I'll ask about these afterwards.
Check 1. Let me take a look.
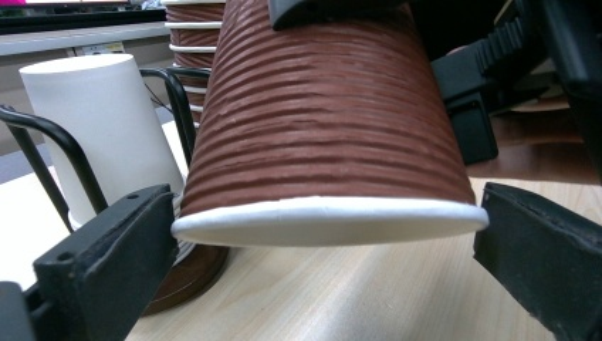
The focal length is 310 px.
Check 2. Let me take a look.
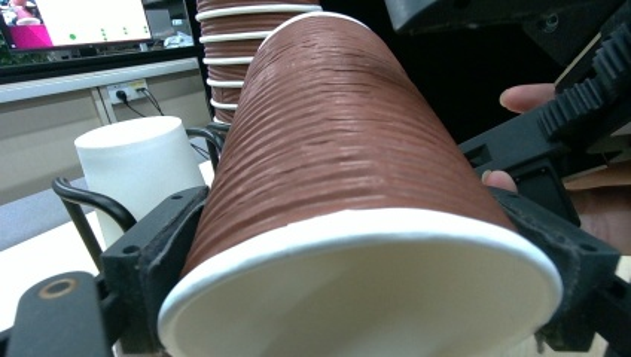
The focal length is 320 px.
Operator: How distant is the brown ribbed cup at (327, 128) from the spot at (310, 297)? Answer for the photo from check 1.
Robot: Approximately 166 mm.
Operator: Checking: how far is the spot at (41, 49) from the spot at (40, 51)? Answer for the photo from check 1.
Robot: Approximately 29 mm.
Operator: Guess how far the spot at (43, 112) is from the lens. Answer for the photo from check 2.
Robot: Approximately 1245 mm.
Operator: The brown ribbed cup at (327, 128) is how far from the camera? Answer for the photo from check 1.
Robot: Approximately 60 mm.
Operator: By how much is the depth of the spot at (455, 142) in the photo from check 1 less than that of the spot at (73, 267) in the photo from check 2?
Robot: 237 mm.
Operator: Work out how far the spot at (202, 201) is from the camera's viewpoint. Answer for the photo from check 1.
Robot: Approximately 64 mm.
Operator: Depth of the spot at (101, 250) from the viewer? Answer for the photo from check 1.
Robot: Approximately 70 mm.
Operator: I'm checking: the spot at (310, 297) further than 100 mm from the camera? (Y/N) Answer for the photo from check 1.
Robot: Y.
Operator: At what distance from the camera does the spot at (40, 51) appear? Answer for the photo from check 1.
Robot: Approximately 1214 mm.
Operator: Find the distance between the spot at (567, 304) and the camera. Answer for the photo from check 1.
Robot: Approximately 71 mm.
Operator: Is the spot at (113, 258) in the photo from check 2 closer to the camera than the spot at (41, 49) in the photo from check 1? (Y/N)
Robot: Y.
